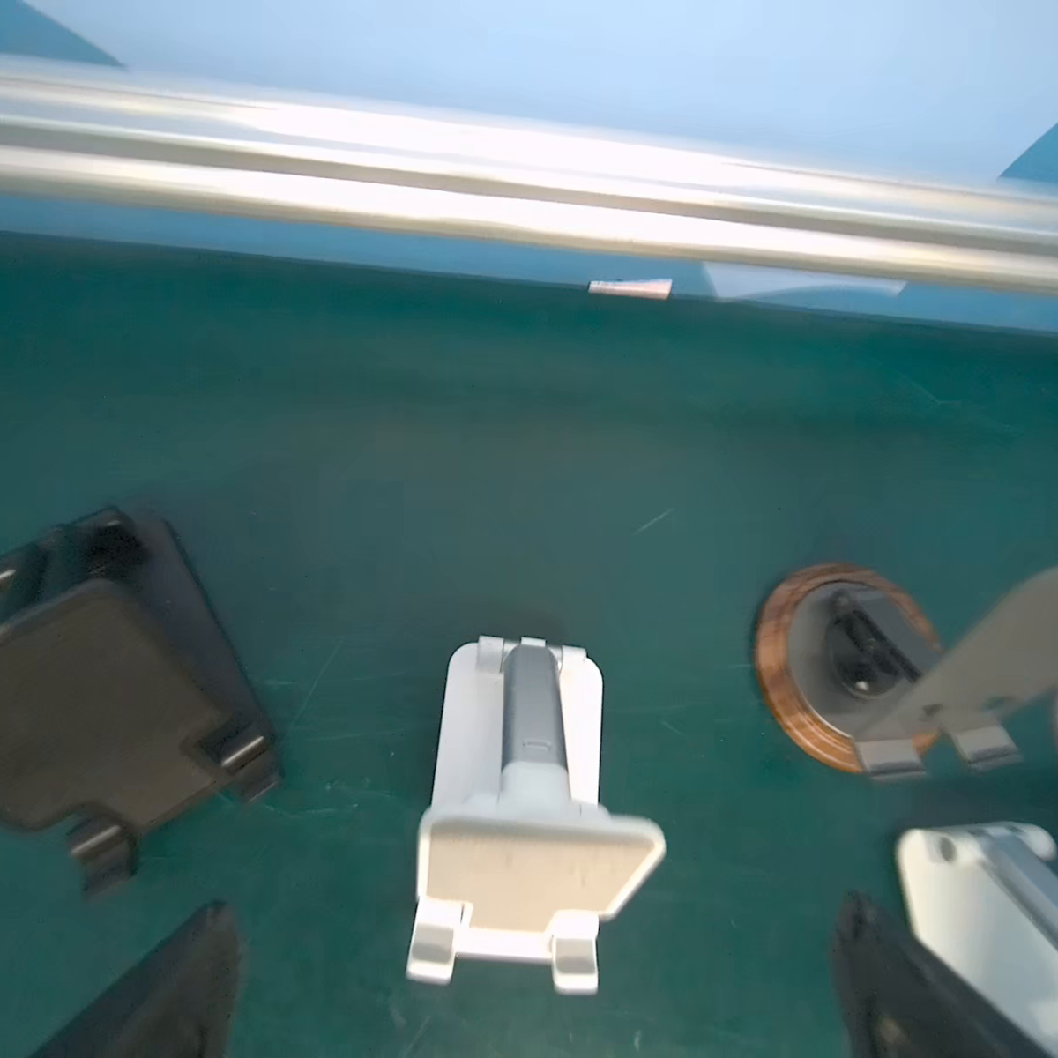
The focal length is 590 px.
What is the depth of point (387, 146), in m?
0.241
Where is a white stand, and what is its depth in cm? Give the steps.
Location: (530, 865)
Opposite edges: (431, 806), (656, 826)
Apparent size = √((656 − 431)² + (826 − 806)²) = 226 px
Actual size ≈ 6.0 cm
Distance = focal length × actual size ÷ apparent size = 590 × 6.0 ÷ 226 = 15.7 cm
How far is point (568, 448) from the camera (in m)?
0.302
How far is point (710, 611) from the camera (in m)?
0.282
